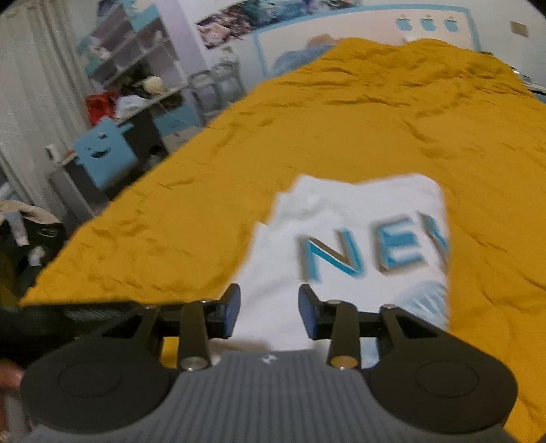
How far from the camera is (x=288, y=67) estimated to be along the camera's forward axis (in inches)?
44.51

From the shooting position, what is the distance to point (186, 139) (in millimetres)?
1825

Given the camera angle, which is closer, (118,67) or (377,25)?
(377,25)

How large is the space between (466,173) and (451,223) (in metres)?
0.138

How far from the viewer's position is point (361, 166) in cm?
44.2

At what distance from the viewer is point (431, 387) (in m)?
0.042

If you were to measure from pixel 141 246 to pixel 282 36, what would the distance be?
1.702 meters

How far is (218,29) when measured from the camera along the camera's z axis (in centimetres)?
150.0

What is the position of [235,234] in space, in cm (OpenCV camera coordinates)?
(-5.2, 0.8, 39.3)

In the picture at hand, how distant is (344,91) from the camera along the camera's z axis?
0.881 metres

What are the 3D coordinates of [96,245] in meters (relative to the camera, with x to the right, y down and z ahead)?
(-0.416, 0.037, 0.513)

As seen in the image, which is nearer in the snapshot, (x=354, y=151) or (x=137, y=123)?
(x=354, y=151)

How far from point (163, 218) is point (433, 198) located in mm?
494

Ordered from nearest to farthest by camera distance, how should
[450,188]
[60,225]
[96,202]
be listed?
[450,188]
[60,225]
[96,202]

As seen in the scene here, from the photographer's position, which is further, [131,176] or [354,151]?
[131,176]

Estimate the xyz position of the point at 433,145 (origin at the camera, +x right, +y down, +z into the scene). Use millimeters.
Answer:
(333, -170, 413)

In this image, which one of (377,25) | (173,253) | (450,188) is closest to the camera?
(450,188)

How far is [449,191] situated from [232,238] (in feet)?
1.137

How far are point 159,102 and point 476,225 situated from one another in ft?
6.877

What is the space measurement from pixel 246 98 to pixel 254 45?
0.984 m

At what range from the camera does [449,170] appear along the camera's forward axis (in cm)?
34.6

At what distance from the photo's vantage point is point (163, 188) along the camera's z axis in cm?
62.8

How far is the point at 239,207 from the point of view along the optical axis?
45.0cm
